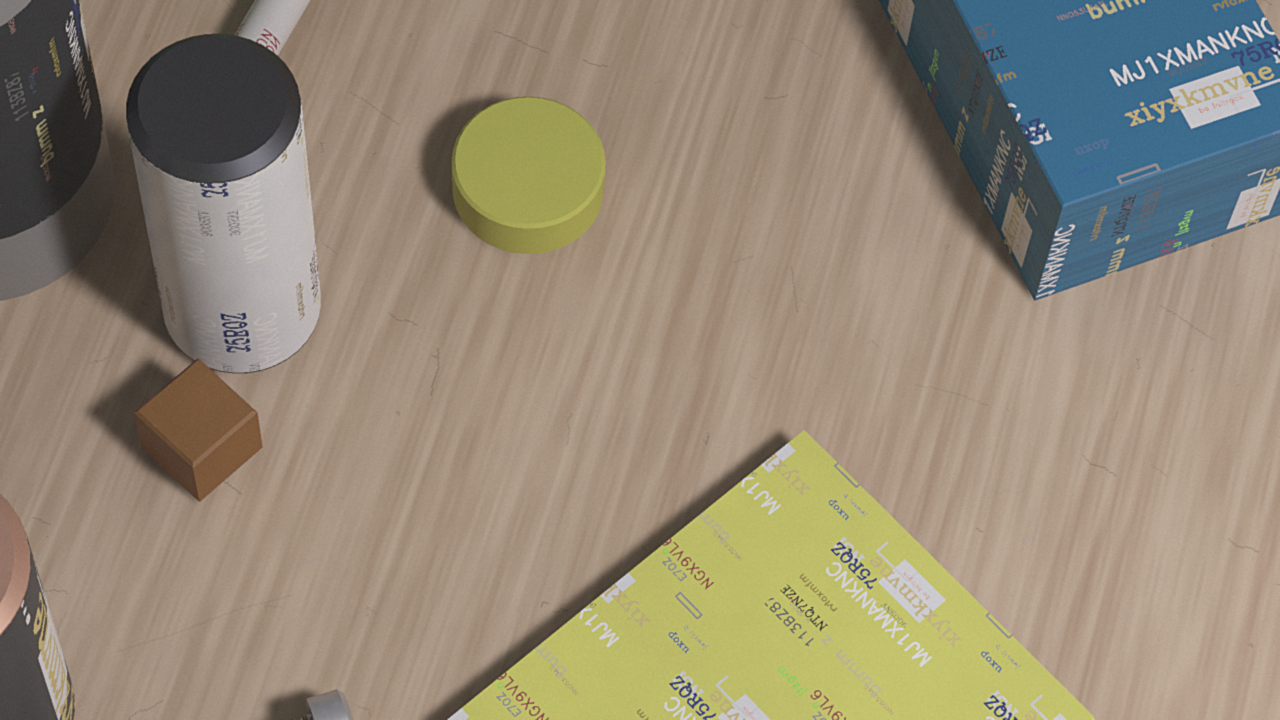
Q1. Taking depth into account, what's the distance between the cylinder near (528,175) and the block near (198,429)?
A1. About 147 mm.

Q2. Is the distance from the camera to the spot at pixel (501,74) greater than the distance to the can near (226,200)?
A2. Yes.

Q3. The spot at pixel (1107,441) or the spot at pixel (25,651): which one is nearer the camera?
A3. The spot at pixel (25,651).

